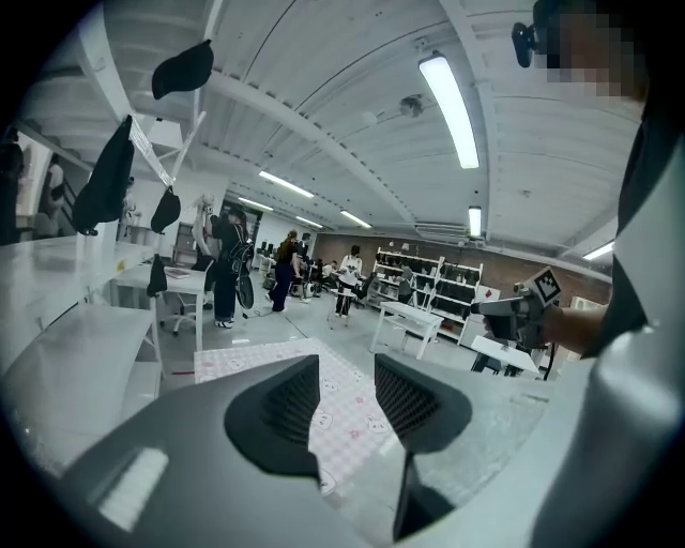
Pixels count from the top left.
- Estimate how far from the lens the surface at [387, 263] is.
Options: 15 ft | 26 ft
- 15 ft
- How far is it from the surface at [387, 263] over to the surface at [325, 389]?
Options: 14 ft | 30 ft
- 14 ft
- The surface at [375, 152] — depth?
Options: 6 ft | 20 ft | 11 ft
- 6 ft
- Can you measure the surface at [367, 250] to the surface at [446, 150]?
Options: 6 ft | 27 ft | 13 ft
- 13 ft
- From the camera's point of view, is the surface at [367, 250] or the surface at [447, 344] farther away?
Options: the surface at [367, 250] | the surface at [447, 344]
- the surface at [367, 250]
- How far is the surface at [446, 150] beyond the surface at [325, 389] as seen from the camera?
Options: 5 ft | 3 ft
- 3 ft
